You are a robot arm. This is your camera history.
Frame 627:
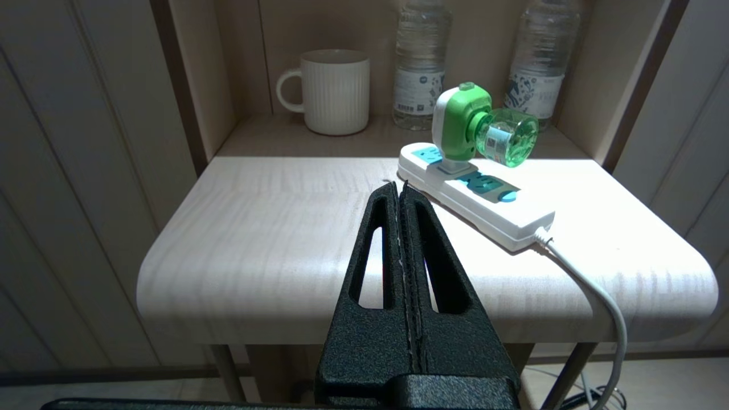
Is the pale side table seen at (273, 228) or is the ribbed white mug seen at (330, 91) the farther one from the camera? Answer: the ribbed white mug
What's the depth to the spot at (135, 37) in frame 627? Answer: around 0.465 m
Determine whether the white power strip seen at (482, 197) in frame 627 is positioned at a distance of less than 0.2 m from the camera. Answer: no
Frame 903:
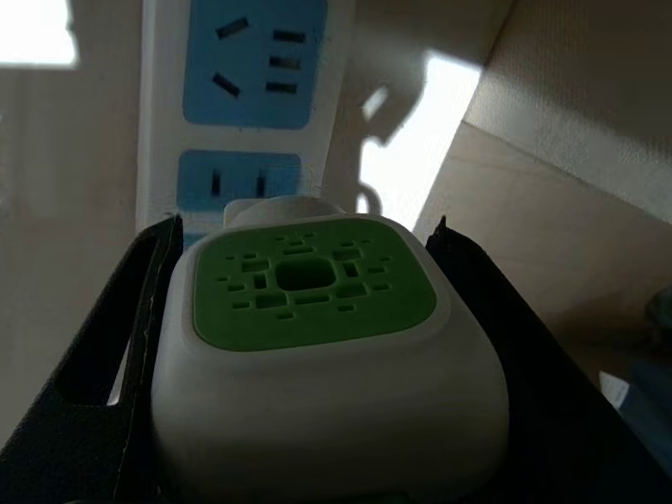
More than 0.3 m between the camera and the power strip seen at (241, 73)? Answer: no
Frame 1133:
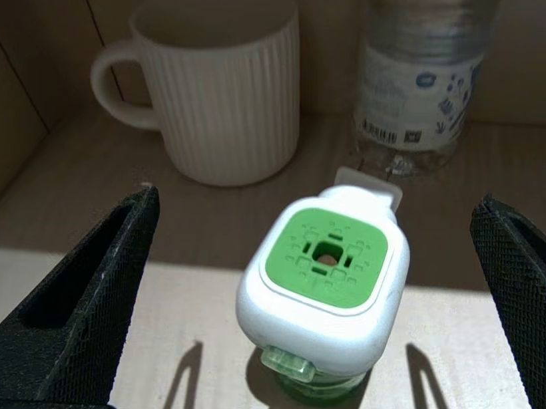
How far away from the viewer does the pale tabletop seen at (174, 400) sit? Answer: around 0.188 m
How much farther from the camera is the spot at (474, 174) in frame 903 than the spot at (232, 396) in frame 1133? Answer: 0.868 m
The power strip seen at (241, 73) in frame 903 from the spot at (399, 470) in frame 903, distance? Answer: around 0.105 m
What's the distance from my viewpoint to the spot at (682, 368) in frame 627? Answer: around 0.979 m
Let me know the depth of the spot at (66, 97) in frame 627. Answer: around 0.512 m
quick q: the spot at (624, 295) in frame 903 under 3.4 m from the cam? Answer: yes
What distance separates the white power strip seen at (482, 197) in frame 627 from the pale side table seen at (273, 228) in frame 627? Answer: around 0.188 m
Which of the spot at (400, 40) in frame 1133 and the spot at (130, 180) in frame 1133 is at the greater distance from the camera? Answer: the spot at (130, 180) in frame 1133
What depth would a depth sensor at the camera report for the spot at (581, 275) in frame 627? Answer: around 0.293 m
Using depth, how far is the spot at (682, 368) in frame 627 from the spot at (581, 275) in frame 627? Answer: around 1.032 m
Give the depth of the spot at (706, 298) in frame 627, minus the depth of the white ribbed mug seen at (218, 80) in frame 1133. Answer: 0.067 m
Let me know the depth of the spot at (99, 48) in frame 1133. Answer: around 0.317 m
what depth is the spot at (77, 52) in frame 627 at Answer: around 0.471 m
